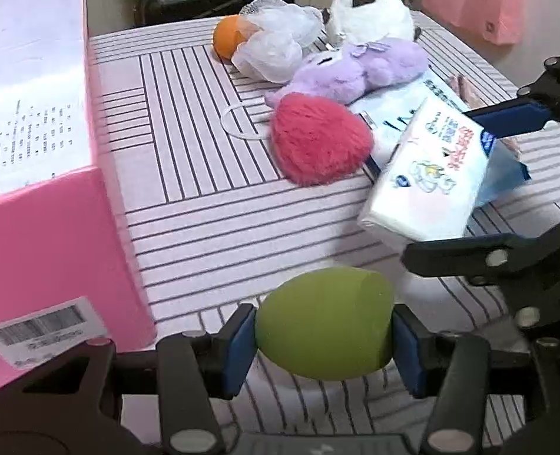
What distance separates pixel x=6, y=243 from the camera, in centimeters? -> ~11.4 cm.
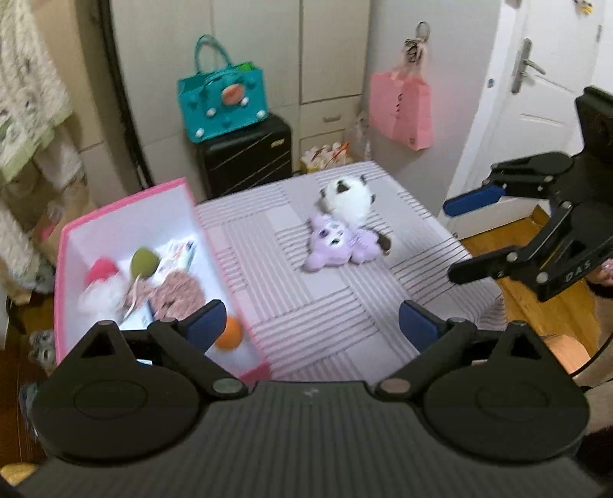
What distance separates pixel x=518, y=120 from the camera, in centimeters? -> ~84.7 cm.
